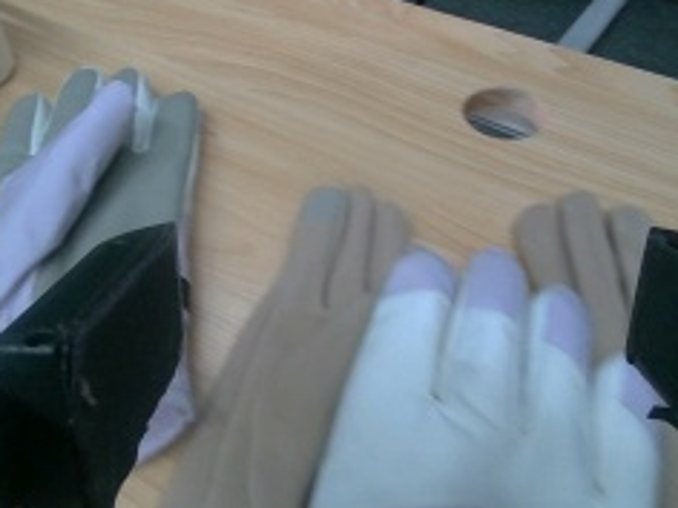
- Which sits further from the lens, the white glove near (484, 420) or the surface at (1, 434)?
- The white glove near (484, 420) is deeper.
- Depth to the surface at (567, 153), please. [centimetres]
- About 35.2 centimetres from the camera.
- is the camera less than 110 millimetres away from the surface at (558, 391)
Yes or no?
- No.
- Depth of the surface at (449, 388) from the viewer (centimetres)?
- Roughly 21.2 centimetres.
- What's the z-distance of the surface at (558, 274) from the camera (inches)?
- It's roughly 11.2 inches from the lens.
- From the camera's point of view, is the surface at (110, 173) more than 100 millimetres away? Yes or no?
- Yes.
